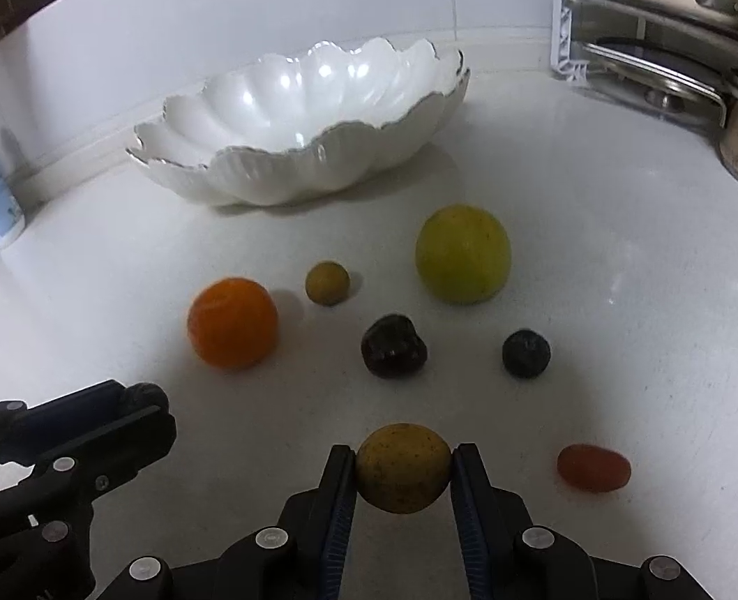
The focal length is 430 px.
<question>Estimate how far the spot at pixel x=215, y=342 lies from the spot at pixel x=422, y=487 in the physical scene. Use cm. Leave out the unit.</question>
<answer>12.4</answer>
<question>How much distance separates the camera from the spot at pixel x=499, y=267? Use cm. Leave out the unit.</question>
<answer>19.5</answer>
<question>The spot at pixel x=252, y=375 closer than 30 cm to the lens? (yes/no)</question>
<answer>yes</answer>
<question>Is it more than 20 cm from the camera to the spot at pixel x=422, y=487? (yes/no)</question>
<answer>no</answer>
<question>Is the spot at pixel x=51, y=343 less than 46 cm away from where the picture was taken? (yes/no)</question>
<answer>yes</answer>
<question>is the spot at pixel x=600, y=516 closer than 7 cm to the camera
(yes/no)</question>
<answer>no</answer>
